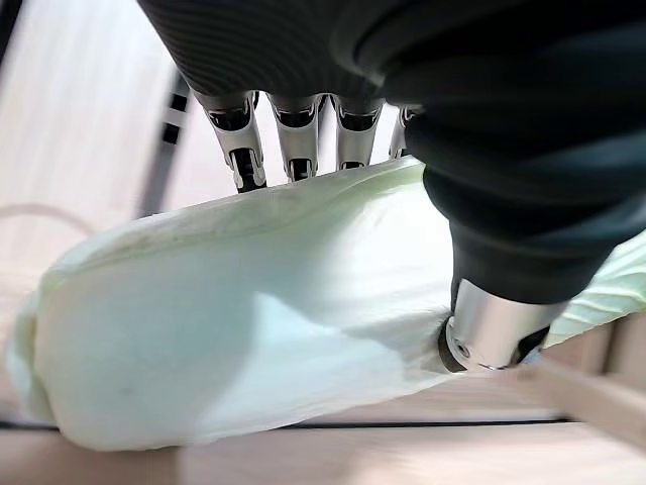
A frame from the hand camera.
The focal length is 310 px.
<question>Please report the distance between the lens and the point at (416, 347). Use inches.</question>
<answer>3.7</answer>
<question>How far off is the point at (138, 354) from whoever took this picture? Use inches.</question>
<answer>3.1</answer>
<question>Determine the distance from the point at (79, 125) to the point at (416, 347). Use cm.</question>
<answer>17.6</answer>
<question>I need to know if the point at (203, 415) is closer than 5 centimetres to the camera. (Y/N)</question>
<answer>N</answer>
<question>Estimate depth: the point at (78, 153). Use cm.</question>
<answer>15.0</answer>
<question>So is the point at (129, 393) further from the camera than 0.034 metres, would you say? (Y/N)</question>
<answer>Y</answer>
